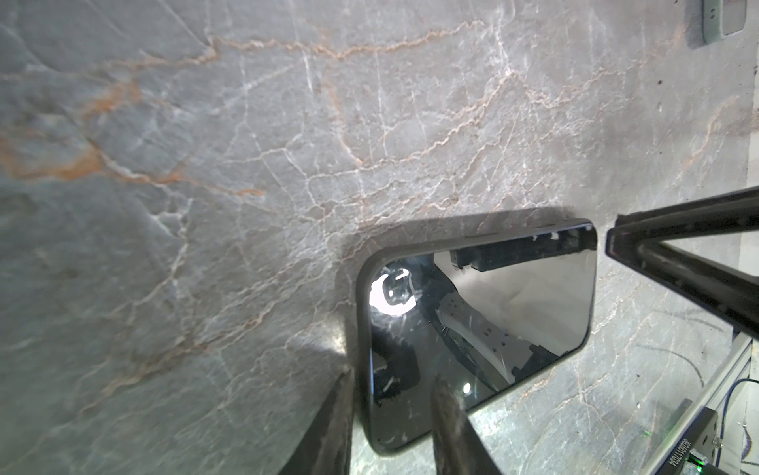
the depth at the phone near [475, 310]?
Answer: About 4.5 in from the camera.
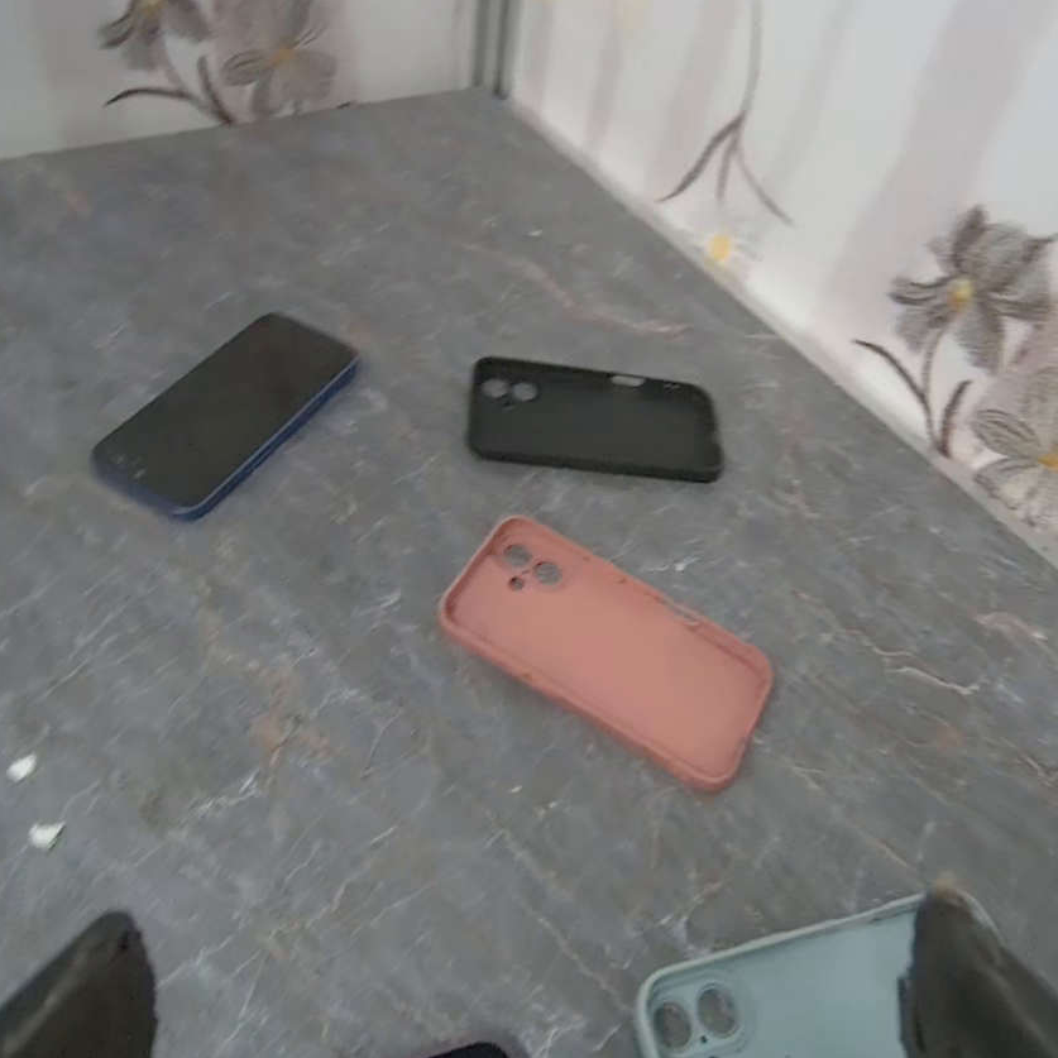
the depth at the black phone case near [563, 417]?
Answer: About 20.0 in from the camera.
